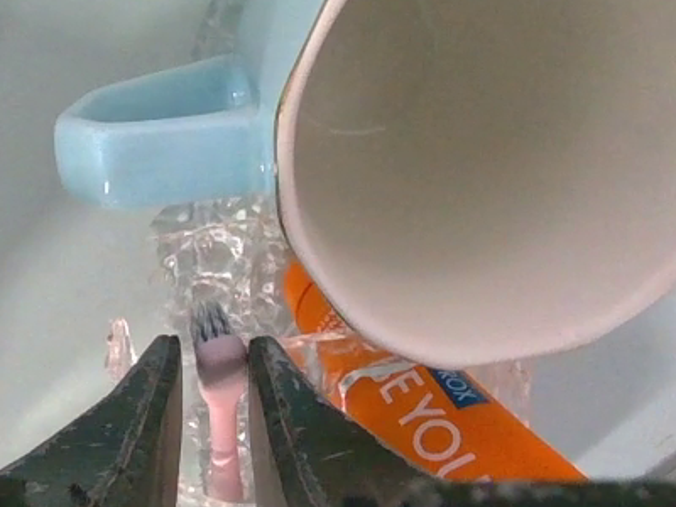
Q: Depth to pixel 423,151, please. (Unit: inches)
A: Approx. 7.7 in
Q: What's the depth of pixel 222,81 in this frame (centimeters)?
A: Approx. 14.4 cm
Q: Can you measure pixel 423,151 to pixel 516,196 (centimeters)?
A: Approx. 4.3 cm
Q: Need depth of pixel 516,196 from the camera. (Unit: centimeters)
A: Approx. 15.8 cm
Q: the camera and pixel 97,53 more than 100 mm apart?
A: Yes
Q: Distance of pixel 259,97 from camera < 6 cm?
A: No
